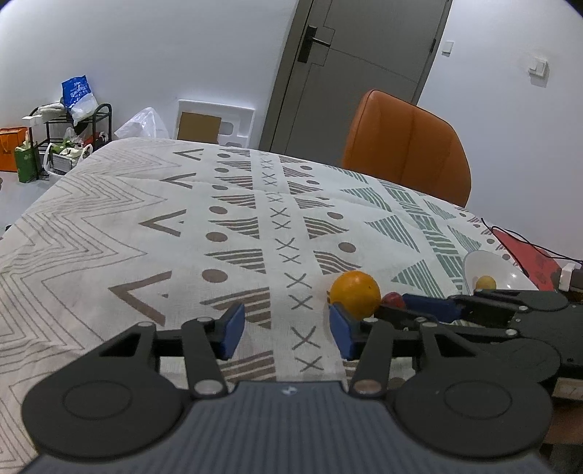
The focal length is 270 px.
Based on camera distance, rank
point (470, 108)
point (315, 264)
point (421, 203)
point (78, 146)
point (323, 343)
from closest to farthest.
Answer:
point (323, 343)
point (315, 264)
point (421, 203)
point (470, 108)
point (78, 146)

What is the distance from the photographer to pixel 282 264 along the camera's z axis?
22.6cm

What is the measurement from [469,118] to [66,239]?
4.992 feet

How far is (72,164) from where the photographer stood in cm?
107.7

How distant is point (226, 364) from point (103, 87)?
1.869 meters

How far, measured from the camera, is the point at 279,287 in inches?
8.01

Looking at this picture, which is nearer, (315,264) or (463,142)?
(315,264)

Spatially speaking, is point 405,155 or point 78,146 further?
point 78,146

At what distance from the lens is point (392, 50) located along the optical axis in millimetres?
1245

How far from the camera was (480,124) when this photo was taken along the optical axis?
96.1 cm

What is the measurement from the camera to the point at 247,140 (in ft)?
5.082

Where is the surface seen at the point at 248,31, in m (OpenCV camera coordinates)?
(-0.222, -1.174, 1.153)

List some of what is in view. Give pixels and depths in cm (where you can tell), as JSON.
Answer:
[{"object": "blue-and-white bag", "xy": [78, 95], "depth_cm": 107.5}, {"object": "orange paper bag", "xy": [9, 146]}, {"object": "black rack", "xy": [73, 124], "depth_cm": 111.0}]

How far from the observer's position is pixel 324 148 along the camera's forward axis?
5.392 ft

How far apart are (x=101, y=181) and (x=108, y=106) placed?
5.049 feet

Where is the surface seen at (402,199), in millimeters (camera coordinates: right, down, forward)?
(193, -73, 427)

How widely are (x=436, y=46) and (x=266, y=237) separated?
1.827 m

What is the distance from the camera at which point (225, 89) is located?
1363 mm
